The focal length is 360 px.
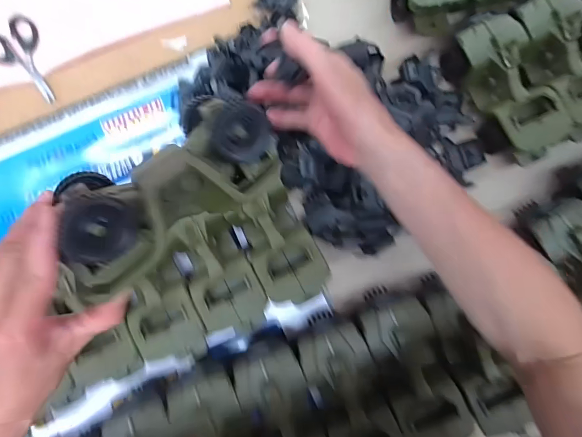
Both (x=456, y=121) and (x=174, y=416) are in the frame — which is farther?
(x=456, y=121)

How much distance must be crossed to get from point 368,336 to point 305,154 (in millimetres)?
228

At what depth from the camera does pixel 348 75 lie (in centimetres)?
26.9

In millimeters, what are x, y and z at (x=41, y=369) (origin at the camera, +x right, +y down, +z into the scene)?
(-159, 96, 232)

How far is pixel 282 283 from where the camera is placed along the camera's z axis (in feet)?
1.39

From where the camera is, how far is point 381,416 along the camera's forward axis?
1.354ft

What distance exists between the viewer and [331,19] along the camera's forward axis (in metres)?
0.58

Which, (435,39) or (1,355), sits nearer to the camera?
(1,355)

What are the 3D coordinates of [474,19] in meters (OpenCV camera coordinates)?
(0.228, -0.247, 0.448)

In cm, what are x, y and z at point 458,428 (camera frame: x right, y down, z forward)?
(18.8, 23.5, 40.3)

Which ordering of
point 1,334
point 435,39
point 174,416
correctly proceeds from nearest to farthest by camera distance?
point 1,334, point 174,416, point 435,39

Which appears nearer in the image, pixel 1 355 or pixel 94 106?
pixel 1 355

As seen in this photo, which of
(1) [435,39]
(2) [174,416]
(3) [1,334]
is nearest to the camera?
(3) [1,334]

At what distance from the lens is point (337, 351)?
0.41 metres

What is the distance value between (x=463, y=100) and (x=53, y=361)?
522mm

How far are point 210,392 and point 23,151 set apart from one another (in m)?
0.41

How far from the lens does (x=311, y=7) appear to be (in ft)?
1.91

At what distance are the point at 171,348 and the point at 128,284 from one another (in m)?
0.21

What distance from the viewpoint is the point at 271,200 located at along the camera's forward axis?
0.43 metres

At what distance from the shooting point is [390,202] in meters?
0.30

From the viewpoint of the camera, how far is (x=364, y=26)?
564mm

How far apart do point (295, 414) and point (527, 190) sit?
1.348 feet

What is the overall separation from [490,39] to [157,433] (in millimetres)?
598
